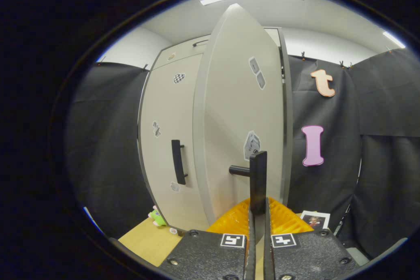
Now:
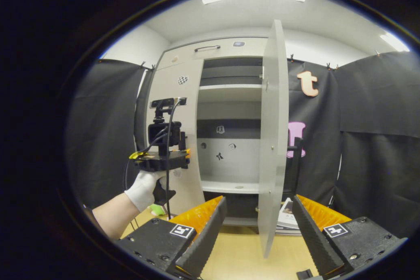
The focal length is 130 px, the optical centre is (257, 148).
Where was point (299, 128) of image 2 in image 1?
[316, 132]
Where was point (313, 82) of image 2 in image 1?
[328, 81]
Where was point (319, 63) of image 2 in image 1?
[332, 61]
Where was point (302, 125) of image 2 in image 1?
[320, 129]
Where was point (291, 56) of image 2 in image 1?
[302, 54]
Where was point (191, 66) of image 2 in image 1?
[188, 62]
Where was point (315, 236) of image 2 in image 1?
on the gripper
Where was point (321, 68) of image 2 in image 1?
[335, 66]
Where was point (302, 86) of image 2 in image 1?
[318, 86]
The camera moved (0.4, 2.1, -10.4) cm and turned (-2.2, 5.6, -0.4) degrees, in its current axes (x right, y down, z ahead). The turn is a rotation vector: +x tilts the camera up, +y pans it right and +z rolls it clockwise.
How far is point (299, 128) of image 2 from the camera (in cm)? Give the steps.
Match in image 1: (316, 132)
Lens distortion: too large to triangulate
Depth by eye ≈ 96.5 cm
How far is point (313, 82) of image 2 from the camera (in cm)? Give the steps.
Match in image 1: (328, 81)
Lens distortion: too large to triangulate
Depth by eye ≈ 92.3 cm
